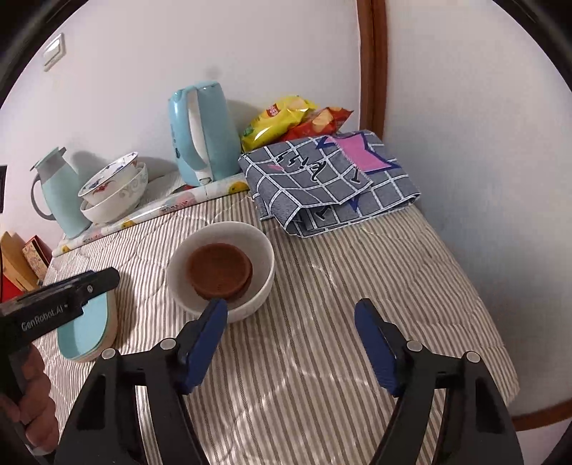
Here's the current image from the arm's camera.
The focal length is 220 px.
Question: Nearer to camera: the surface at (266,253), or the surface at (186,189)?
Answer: the surface at (266,253)

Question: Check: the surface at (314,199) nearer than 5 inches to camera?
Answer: no

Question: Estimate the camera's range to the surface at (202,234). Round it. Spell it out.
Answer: ten inches

